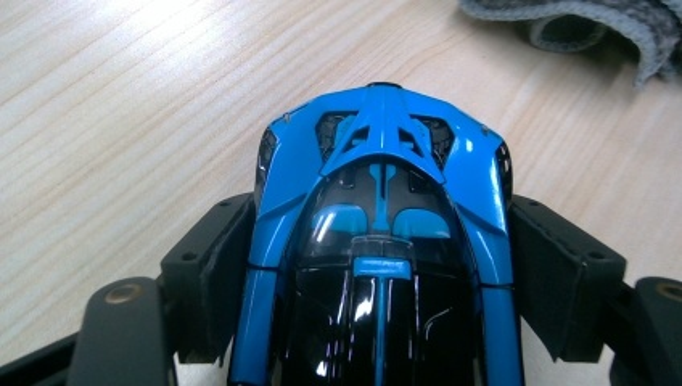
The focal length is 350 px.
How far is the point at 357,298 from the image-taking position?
0.068 m

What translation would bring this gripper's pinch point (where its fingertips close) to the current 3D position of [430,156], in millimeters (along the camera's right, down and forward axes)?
(10, -15, -33)

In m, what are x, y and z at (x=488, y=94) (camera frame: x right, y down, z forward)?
(0.056, -0.037, 0.131)

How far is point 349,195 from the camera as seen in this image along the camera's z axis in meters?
0.076

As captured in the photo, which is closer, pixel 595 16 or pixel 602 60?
pixel 595 16

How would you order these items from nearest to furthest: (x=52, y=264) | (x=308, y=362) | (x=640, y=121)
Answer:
(x=308, y=362), (x=52, y=264), (x=640, y=121)

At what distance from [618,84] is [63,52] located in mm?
217

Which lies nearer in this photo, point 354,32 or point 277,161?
point 277,161

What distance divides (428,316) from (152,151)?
0.104m

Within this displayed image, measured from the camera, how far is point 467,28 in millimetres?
144

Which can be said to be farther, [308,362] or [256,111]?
[256,111]

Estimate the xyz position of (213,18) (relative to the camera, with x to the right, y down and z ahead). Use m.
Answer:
(-0.053, -0.072, 0.144)

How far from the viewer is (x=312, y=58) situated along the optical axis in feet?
0.447

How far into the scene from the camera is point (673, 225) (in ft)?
0.366

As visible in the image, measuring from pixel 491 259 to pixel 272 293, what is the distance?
1.83 inches

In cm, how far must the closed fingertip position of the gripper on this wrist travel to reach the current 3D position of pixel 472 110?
5.5

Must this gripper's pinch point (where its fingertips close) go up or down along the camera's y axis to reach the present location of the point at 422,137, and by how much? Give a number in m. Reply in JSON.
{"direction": "up", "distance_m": 0.019}

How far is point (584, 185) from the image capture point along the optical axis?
117mm

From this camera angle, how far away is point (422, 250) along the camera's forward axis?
7.2 centimetres

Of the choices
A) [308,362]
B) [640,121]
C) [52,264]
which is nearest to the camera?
[308,362]

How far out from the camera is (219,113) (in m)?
0.126

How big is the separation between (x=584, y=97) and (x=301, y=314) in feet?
0.435

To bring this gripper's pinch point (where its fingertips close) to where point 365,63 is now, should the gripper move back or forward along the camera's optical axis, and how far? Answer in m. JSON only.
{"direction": "forward", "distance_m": 0.023}

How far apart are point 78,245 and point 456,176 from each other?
0.369ft

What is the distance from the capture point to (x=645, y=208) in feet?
0.373

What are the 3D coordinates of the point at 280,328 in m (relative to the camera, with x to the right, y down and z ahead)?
(-0.012, 0.028, 0.071)
